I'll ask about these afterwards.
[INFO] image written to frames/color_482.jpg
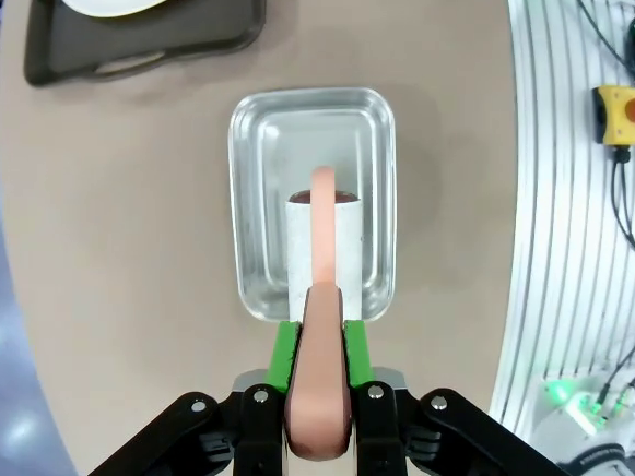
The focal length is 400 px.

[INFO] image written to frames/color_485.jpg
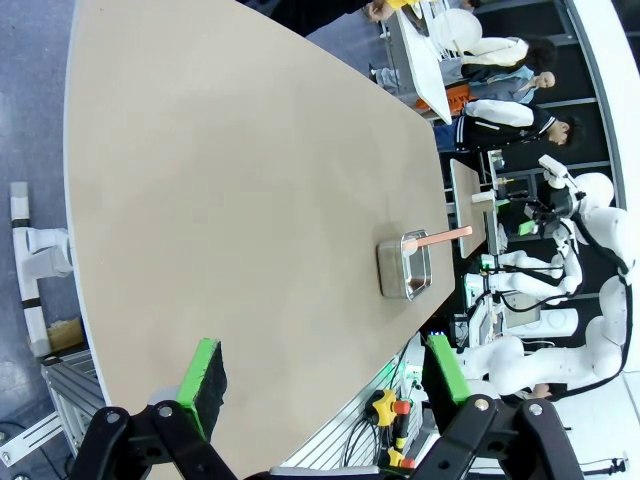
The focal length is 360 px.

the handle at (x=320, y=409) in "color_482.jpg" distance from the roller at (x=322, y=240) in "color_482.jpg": 94 mm
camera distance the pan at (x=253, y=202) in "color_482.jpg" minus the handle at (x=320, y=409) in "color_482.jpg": 212 mm
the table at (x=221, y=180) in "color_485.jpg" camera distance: 368 mm
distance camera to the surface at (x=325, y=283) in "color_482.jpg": 176 mm
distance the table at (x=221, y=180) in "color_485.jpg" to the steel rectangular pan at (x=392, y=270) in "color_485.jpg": 390 mm
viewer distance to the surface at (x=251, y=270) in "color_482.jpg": 327 mm
